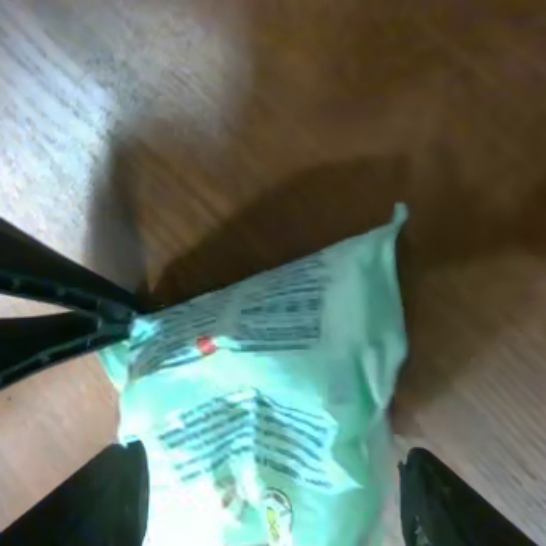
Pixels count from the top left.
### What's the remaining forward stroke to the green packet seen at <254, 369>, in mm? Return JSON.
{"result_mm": 30}

